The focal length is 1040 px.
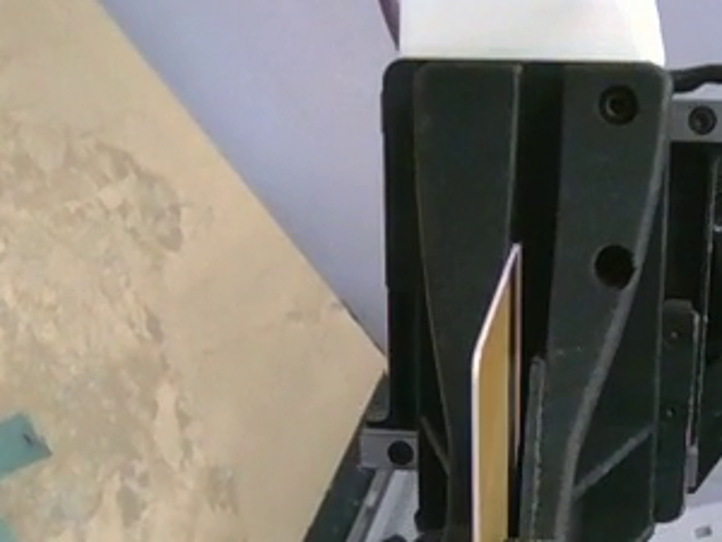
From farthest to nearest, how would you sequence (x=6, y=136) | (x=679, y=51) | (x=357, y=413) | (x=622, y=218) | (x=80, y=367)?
(x=357, y=413) → (x=679, y=51) → (x=6, y=136) → (x=80, y=367) → (x=622, y=218)

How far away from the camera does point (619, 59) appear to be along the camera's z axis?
21.1 centimetres

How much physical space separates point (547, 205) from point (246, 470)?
16.57 inches

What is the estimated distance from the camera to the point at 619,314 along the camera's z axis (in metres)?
0.19

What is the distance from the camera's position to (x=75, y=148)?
0.63 m

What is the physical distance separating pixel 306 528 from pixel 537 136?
44.3 centimetres

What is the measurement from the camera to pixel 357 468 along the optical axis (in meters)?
0.68

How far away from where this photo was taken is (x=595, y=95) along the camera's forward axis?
0.20m

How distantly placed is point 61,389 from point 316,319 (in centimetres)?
23.3

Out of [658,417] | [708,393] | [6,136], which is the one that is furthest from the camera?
[6,136]

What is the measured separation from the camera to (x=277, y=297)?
0.70m

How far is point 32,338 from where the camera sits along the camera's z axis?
1.733 ft

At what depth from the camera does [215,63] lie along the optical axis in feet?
2.46

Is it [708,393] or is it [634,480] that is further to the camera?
[708,393]

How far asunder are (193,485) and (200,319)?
0.367ft

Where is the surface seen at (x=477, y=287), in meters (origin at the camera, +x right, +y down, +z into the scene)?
(0.022, 0.003, 0.192)

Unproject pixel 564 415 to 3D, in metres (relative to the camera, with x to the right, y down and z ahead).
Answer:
(0.035, 0.025, 0.177)

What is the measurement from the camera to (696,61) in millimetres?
646

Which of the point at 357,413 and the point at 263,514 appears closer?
the point at 263,514

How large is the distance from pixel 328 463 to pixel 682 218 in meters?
0.46

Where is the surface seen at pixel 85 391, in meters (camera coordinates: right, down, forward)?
(-0.133, 0.061, 0.537)

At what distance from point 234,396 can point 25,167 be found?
164 mm

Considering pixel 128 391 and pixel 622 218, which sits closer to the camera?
pixel 622 218
